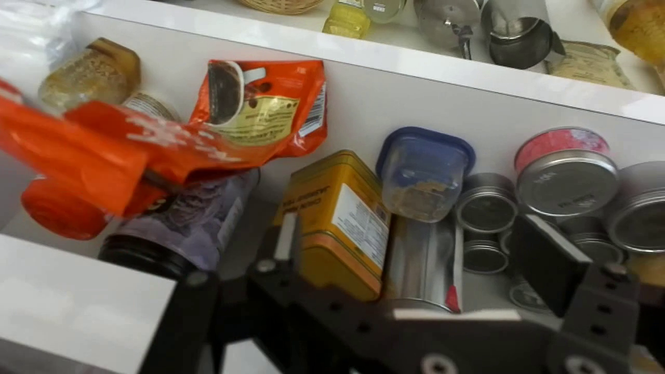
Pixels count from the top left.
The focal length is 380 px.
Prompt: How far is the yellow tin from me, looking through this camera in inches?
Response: Roughly 11.8 inches.

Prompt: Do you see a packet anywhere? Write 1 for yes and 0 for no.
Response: 1

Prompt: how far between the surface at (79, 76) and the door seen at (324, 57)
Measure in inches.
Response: I can't find the door in this picture.

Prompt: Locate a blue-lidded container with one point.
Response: (425, 171)

